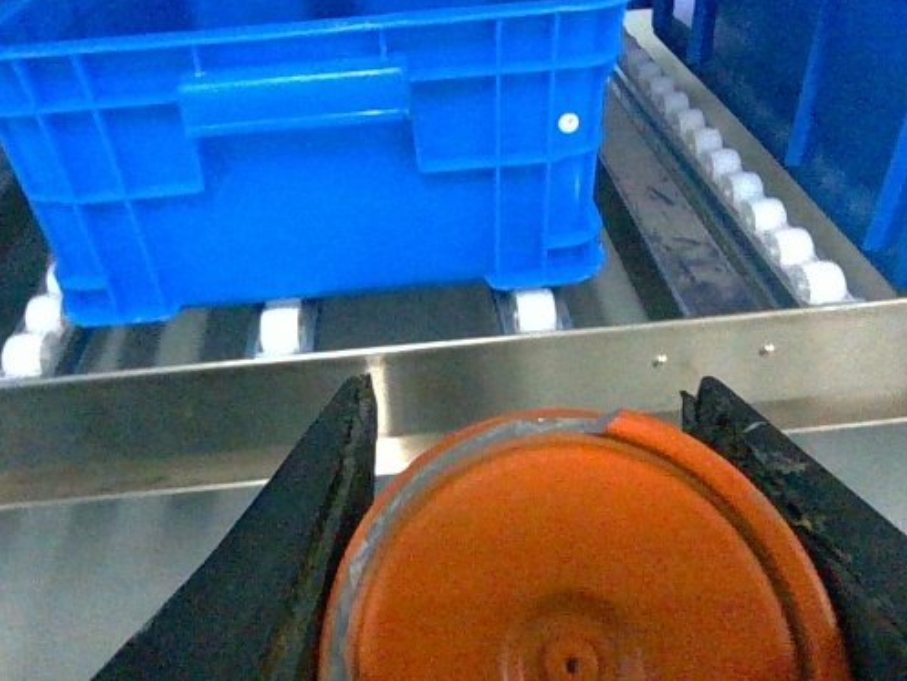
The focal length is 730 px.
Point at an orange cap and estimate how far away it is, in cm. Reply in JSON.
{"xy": [552, 544], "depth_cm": 6.6}
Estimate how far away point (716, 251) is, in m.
0.419
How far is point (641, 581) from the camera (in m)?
0.065
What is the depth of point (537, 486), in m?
0.068
